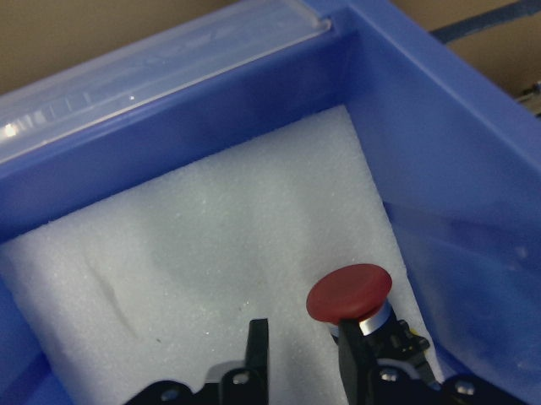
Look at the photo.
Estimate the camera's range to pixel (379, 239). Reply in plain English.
The depth of pixel (379, 239) is 19.3 centimeters.
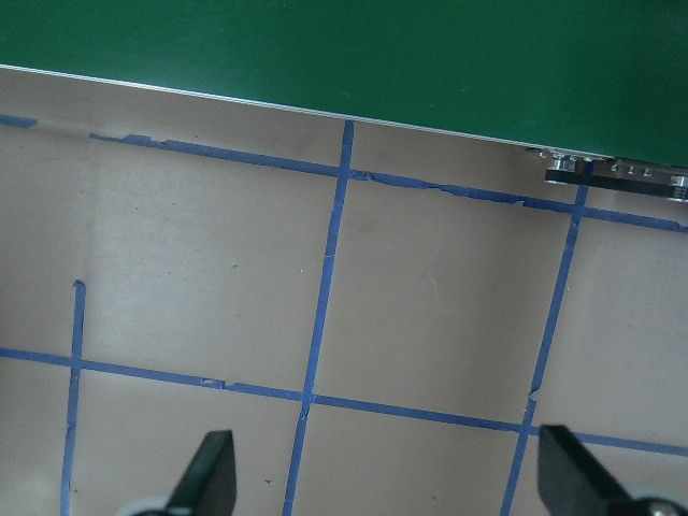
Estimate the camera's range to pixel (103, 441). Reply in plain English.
The depth of pixel (103, 441) is 54.6 centimeters.
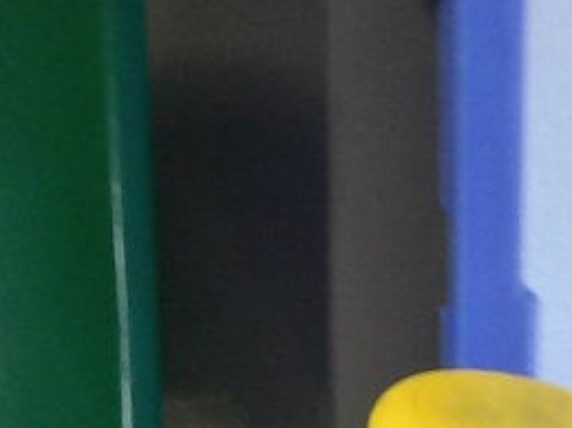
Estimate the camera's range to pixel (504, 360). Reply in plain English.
The depth of pixel (504, 360) is 18.3 centimeters.
